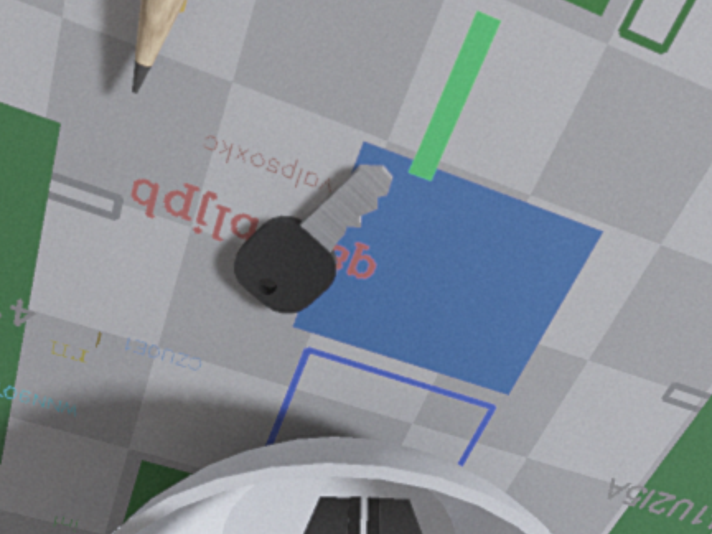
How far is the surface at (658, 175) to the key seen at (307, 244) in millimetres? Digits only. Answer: 72
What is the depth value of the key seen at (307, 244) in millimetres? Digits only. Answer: 126
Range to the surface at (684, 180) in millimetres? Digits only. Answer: 123
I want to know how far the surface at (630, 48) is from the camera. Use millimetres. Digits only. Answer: 113
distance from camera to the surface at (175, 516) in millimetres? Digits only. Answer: 144
